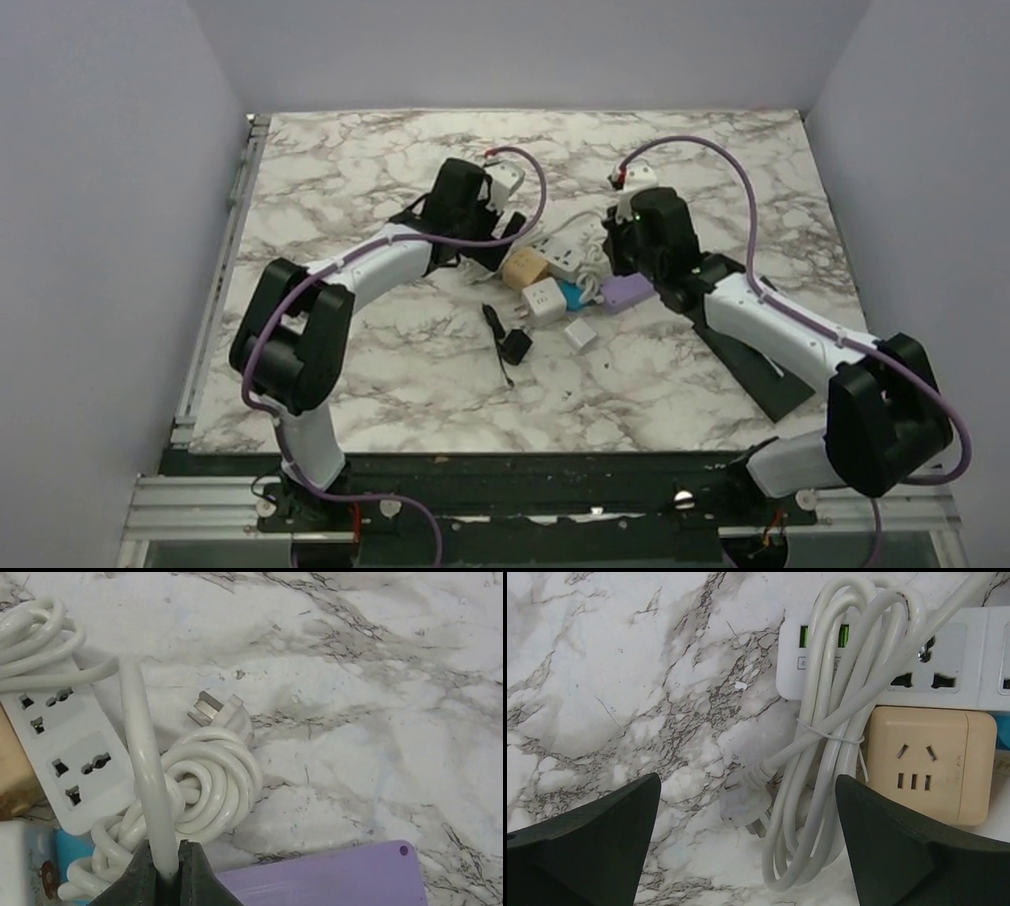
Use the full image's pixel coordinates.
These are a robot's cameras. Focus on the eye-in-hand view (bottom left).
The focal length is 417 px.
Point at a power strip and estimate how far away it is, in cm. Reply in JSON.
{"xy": [64, 748], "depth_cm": 22.4}
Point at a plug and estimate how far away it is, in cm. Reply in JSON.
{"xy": [217, 710], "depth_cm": 27.5}
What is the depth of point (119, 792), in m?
0.211
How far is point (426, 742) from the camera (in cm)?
28.0
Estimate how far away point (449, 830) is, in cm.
27.2
